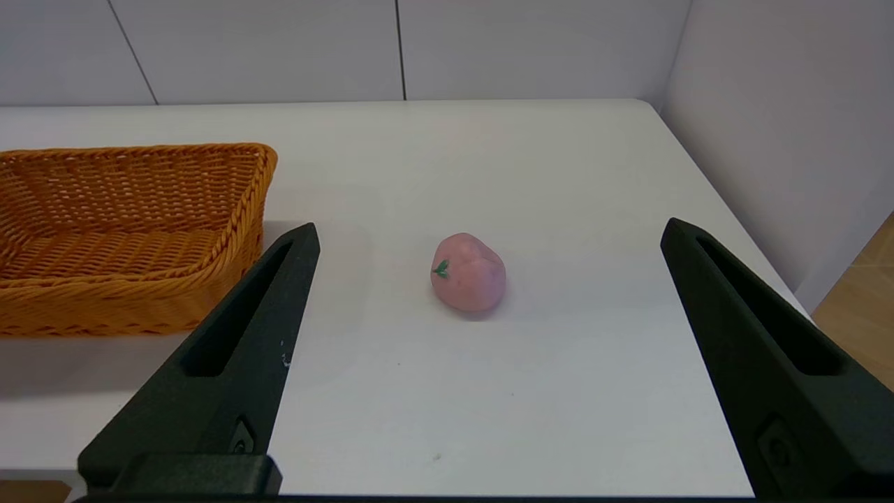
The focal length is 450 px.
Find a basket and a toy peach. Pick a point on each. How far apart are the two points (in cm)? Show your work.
Basket: at (131, 221), depth ≈ 42.0 cm
Toy peach: at (466, 264), depth ≈ 31.2 cm
Gap across the image ≈ 31.2 cm
Depth gap = 42.0 − 31.2 = 10.8 cm
Total distance = √(gap across the image² + depth gap²) = √(31.2² + 10.8²) = 33.0 cm
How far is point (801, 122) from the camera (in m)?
0.392
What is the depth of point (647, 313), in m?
0.334
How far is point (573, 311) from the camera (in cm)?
33.8
